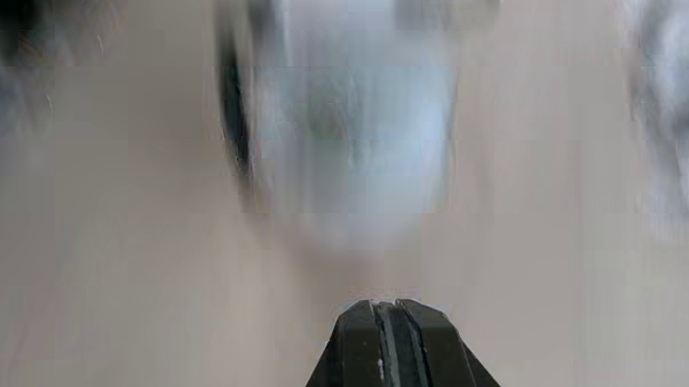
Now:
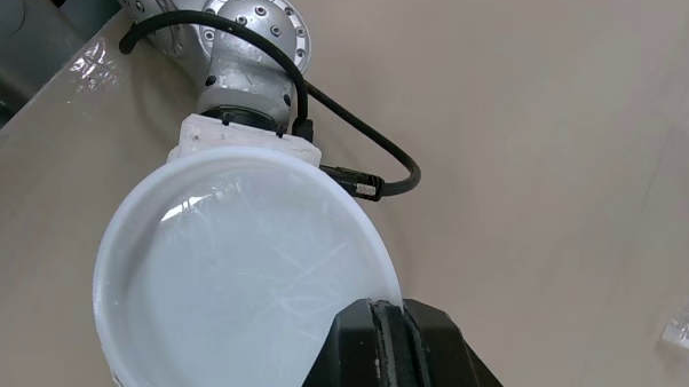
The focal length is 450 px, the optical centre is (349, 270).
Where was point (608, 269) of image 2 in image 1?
[564, 182]
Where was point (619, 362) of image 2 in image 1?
[606, 259]
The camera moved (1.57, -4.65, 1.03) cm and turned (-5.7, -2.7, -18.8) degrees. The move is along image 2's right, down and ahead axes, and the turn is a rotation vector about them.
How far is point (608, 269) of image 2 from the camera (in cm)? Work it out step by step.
Same point in image 1: (564, 182)
Lens distortion: small
With the camera's turn undone = (564, 182) rotated by (5.7, 2.7, 18.8) degrees = (620, 214)
Parallax in y = 214 - 269 = -55 px
Pixels from centre = 214 - 270 = -56 px
Depth = (focal length * move down - pixels from centre * move ahead) / parallax = (450 * (-4.65) - (-56) * 1.03) / (-55) = (-2092.5 - (-57.68)) / (-55) = -2034.82 / (-55) = 37.0 cm
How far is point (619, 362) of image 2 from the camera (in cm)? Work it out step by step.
Same point in image 1: (606, 259)
Lens distortion: small
With the camera's turn undone = (606, 259) rotated by (5.7, 2.7, 18.8) degrees = (631, 303)
Parallax in y = 303 - 362 = -59 px
Pixels from centre = 303 - 270 = 33 px
Depth = (focal length * move down - pixels from centre * move ahead) / parallax = (450 * (-4.65) - 33 * 1.03) / (-59) = (-2092.5 - 33.99) / (-59) = -2126.49 / (-59) = 36.0 cm
